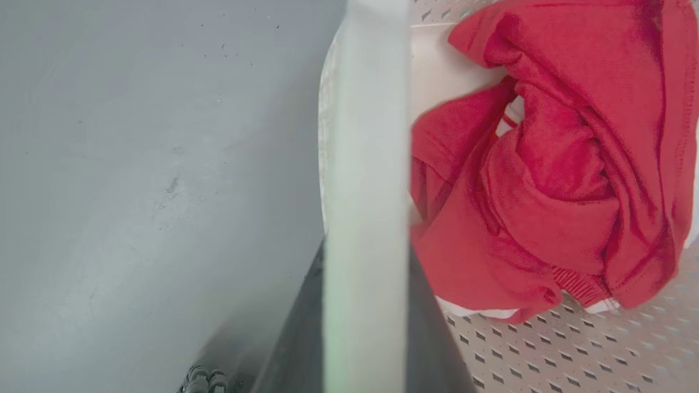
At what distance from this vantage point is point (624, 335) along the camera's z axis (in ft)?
0.716

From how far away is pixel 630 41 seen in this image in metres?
0.179

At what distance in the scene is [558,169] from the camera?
193mm

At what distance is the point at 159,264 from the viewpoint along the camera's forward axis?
26.7 centimetres

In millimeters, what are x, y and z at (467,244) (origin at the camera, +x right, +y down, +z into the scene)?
(75, 31, 216)

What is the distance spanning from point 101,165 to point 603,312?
0.371m

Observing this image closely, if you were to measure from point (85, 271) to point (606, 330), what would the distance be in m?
0.370

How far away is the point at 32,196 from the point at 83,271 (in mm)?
62

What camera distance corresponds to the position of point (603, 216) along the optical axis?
19.5cm

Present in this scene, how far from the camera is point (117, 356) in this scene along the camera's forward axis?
0.273m

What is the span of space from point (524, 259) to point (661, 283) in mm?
87

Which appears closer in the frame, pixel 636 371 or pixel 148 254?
pixel 636 371

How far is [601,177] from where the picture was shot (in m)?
0.196

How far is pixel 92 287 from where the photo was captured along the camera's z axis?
0.860 feet

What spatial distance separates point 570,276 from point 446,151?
0.380ft

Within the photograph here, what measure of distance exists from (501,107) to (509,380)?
17.2cm

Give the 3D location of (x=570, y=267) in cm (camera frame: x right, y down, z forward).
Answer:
(14.0, 4.5, 20.9)

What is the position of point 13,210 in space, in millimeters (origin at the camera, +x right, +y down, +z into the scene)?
(-233, 10, 249)

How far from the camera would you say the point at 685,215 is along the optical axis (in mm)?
195

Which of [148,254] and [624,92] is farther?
[148,254]
